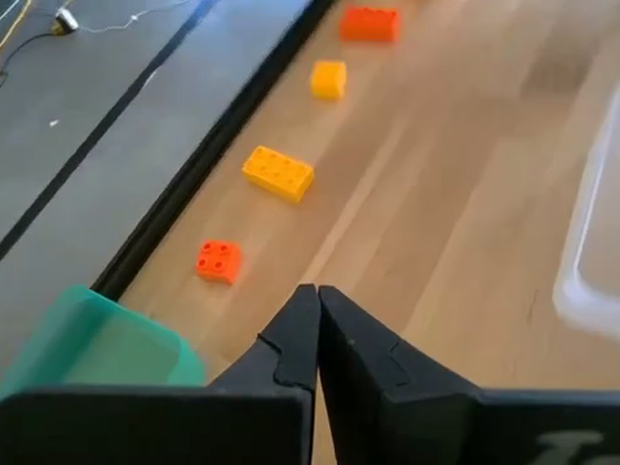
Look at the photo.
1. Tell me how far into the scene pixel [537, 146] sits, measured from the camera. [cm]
39.3 cm, roughly.
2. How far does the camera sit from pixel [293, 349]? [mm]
Somewhere near 71 mm.
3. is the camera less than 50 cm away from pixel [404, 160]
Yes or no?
yes
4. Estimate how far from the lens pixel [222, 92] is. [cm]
Somewhere near 168.4 cm.
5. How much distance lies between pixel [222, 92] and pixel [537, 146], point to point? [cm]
It's about 149.2 cm.
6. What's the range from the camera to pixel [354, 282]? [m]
Pixel [354, 282] sits about 0.357 m away.
